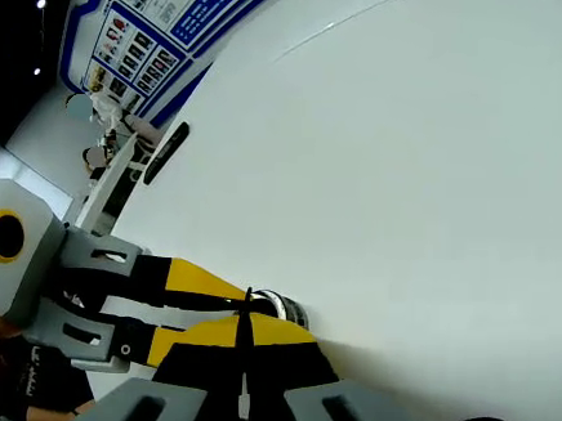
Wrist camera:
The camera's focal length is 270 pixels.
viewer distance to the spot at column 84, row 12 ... 174.0 cm
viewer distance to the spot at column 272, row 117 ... 29.0 cm
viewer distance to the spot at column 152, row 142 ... 192.3 cm
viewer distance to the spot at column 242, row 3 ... 167.6 cm
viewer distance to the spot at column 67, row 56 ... 231.9 cm
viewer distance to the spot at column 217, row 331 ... 8.7 cm
